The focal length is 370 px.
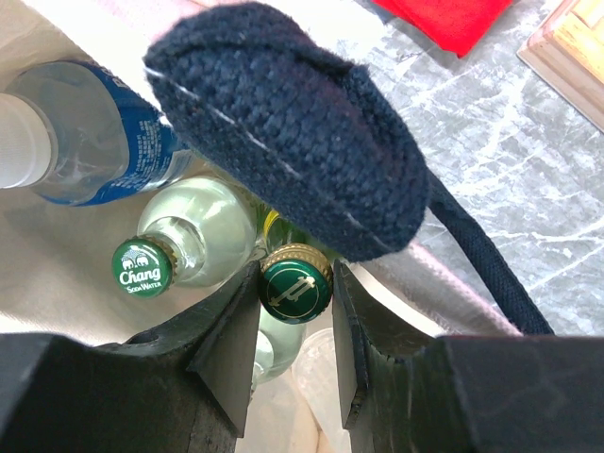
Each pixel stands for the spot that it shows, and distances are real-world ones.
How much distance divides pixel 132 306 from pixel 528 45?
1.000 feet

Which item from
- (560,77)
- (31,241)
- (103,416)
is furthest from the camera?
(560,77)

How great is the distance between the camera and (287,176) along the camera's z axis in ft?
0.151

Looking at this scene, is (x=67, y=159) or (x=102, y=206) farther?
(x=102, y=206)

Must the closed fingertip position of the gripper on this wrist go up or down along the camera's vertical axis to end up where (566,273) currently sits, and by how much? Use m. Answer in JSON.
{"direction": "down", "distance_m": 0.023}

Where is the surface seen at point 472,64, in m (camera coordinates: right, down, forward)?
(0.124, -0.122, 0.280)

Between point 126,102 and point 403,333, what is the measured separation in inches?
5.40

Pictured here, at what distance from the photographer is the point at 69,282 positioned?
0.169m

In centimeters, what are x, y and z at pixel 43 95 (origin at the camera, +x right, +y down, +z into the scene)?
(-8.8, -4.3, 12.2)

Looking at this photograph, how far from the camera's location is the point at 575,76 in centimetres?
24.7

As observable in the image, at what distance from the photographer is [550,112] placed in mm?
282

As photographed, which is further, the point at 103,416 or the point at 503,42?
the point at 503,42

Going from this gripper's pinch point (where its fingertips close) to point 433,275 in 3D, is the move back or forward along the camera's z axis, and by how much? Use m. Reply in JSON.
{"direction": "back", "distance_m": 0.079}

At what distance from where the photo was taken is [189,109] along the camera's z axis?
44mm

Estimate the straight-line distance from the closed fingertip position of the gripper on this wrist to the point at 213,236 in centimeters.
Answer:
6.2

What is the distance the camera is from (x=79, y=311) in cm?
16.6

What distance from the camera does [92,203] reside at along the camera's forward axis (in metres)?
0.164

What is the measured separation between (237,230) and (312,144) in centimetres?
17.0

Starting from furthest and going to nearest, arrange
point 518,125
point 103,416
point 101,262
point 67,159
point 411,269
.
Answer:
point 518,125 > point 101,262 > point 67,159 > point 411,269 > point 103,416

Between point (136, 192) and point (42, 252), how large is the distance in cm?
4.8

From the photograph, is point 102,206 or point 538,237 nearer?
point 102,206

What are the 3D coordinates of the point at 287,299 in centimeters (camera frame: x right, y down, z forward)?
(-0.7, 2.3, 11.6)

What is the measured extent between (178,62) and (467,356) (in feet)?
0.134

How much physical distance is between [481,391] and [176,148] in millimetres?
180

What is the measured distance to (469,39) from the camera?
9.85 inches

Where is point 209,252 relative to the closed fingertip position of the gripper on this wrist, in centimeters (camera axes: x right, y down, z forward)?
(-4.6, -0.4, 4.1)

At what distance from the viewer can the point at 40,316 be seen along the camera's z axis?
15.1 cm
